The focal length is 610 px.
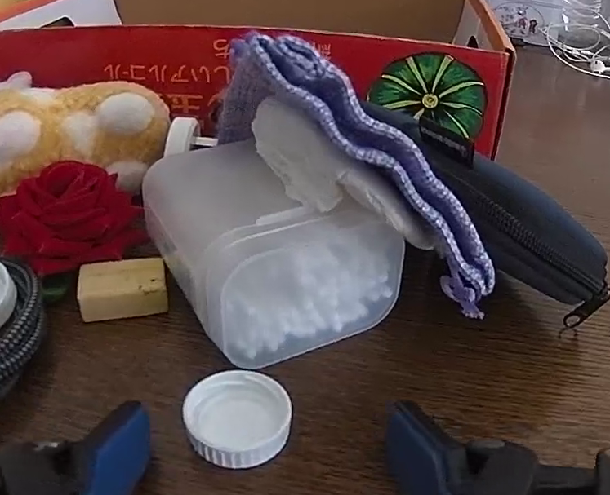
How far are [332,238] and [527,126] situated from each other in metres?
0.265

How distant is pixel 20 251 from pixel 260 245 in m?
0.095

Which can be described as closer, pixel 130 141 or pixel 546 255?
pixel 546 255

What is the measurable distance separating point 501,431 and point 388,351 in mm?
48

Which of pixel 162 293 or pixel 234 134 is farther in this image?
pixel 234 134

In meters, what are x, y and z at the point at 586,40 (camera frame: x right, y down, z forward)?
(0.329, -0.242, 0.625)

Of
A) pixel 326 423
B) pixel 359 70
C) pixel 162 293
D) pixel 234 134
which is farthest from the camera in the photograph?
pixel 359 70

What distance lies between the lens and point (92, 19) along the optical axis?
47.0cm

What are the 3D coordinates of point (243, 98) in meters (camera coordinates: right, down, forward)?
(-0.022, -0.054, 0.213)

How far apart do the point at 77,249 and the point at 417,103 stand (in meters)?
0.174

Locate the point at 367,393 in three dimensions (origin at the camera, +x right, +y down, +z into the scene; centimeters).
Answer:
(1.9, 4.5, 18.2)

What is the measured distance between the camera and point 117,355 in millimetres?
191

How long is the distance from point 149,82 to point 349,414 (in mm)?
213

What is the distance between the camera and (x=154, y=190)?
0.216m

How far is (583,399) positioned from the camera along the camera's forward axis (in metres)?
0.180

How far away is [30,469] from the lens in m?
0.080

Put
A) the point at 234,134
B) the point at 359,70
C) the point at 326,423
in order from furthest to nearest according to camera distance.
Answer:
the point at 359,70 → the point at 234,134 → the point at 326,423

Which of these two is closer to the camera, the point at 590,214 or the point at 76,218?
the point at 76,218

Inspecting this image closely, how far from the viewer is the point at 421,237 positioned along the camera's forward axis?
0.164 m

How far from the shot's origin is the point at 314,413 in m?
0.174

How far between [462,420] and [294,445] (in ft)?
0.168

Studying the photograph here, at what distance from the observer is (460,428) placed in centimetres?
17.0

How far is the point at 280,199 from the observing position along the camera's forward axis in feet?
0.627
